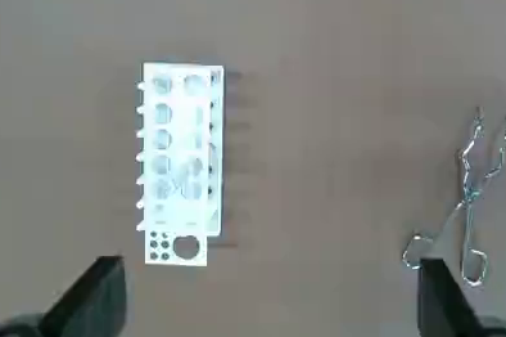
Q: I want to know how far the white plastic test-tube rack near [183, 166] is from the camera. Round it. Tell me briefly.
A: Somewhere near 54 centimeters.
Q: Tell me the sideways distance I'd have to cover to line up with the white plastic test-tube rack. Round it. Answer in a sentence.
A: I'd say 13 centimeters left.
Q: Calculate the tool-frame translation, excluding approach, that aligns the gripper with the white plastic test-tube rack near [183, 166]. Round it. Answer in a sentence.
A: Move the gripper 13 centimeters left and 7 centimeters down.
